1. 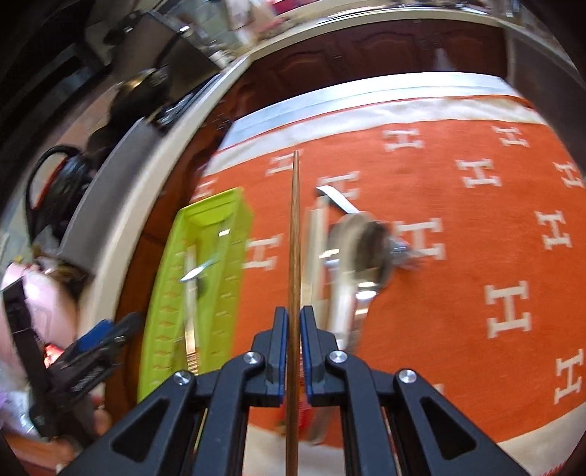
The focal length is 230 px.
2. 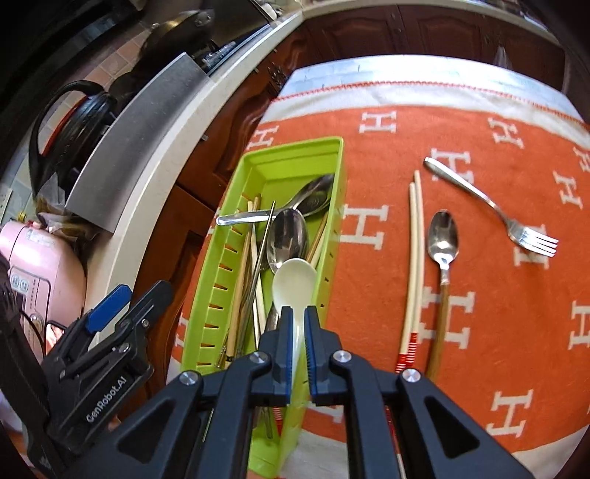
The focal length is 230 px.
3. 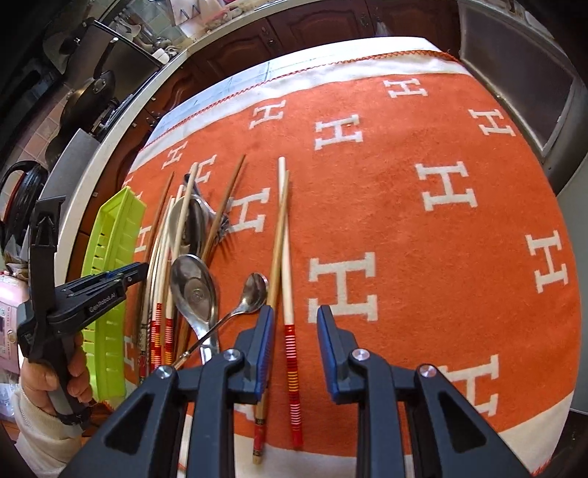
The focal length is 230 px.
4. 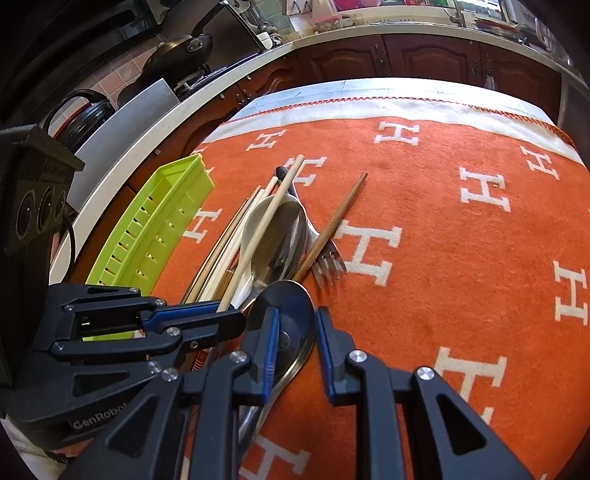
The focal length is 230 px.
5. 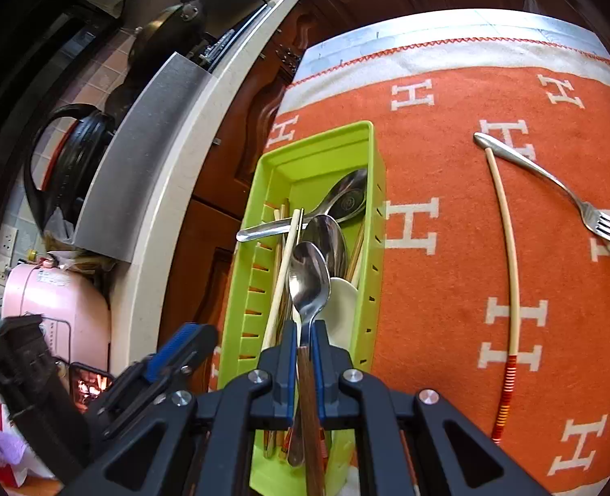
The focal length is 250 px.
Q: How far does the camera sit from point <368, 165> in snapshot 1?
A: 25.7 cm
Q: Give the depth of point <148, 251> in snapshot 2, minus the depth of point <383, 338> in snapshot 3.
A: 14.3 cm
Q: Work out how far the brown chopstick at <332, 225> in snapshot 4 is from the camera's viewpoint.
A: 15.7 cm
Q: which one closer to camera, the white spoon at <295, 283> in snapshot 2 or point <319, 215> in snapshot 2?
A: the white spoon at <295, 283> in snapshot 2
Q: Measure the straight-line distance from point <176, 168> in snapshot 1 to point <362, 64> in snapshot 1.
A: 78.4 cm
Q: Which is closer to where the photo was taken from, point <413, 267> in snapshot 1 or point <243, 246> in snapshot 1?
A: point <413, 267> in snapshot 1
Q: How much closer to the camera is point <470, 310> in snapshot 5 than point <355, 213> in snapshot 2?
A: 7.6 cm
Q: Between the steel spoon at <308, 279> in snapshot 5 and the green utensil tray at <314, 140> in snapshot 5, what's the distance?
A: 12.5 cm
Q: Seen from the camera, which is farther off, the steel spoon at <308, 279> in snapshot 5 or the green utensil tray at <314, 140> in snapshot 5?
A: the green utensil tray
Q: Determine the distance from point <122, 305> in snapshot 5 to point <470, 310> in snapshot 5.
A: 37.4 cm
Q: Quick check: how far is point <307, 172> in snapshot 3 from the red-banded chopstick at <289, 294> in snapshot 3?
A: 10.7 cm
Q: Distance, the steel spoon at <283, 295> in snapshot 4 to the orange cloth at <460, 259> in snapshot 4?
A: 11.2 cm
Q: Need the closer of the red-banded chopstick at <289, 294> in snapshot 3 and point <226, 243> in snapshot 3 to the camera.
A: the red-banded chopstick at <289, 294> in snapshot 3
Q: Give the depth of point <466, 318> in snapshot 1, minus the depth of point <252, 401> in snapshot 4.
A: 7.1 cm
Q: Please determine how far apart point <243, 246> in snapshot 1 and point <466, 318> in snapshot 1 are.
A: 24.8 cm
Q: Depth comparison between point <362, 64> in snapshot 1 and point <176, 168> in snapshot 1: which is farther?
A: point <362, 64> in snapshot 1
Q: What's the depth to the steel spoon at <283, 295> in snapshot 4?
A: 12.5 cm
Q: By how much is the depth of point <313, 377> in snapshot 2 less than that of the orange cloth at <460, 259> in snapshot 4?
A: 4.1 cm
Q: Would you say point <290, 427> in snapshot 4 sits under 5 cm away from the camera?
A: no
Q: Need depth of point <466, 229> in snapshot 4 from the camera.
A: 12.1 cm
